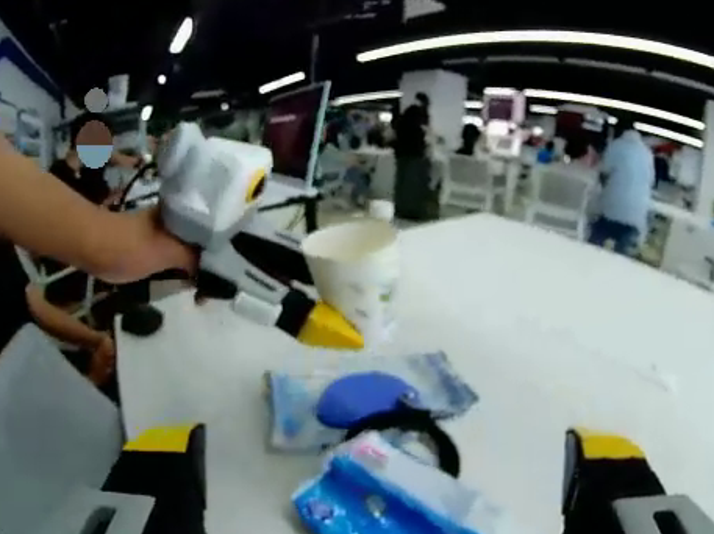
Query: Let me know whether the spot at (408, 75) is farther from the camera than 30 feet.
a. No b. Yes
Result: a
Query: Kindly provide the distance between the blue-and-white tissue pack at (388, 514) and the spot at (249, 102).
a. 20 feet b. 5 feet c. 41 feet d. 10 feet
Result: a
Query: Estimate the camera's range to the spot at (628, 160).
a. 6 feet b. 15 feet c. 25 feet d. 9 feet
Result: a
Query: distance from camera to the spot at (416, 433), in feet? Round it.
Result: 1 foot
Query: Is the blue-and-white tissue pack at (388, 514) at less than 0.3 feet from the camera?
a. Yes b. No
Result: b
Query: Is it the spot at (213, 242) or the spot at (536, 97) that's closer to the camera?
a. the spot at (536, 97) b. the spot at (213, 242)
Result: b
